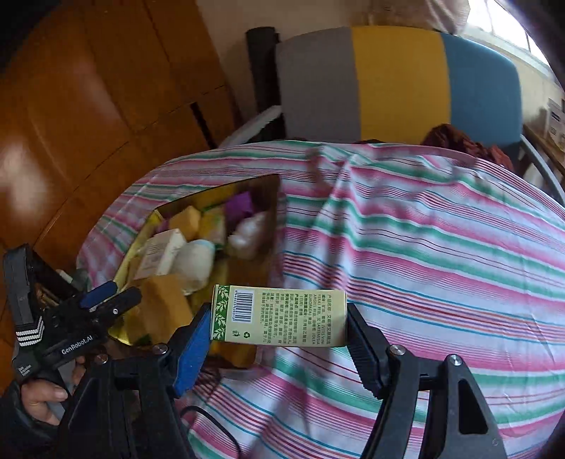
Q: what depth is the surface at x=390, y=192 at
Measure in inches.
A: 11.9 in
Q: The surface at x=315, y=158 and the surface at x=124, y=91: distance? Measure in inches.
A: 38.4 in
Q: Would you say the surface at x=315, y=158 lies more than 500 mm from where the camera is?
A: no
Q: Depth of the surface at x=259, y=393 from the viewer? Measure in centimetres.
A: 17.7 cm
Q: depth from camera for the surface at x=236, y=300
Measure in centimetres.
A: 11.6 cm
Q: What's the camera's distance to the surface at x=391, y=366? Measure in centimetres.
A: 6.9 cm
